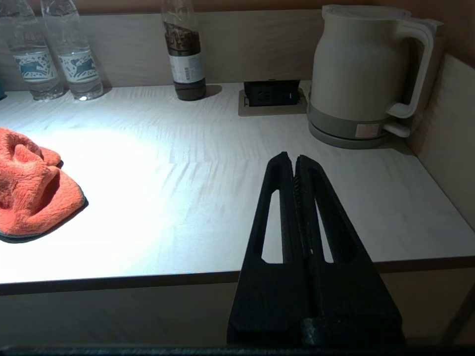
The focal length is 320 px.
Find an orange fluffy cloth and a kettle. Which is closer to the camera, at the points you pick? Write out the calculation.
Orange fluffy cloth: at (37, 197), depth ≈ 37.0 cm
Kettle: at (356, 108), depth ≈ 46.2 cm
Comparison: 37.0 < 46.2
Answer: orange fluffy cloth
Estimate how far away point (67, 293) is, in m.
0.33
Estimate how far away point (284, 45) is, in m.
0.69
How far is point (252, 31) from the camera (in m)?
0.67
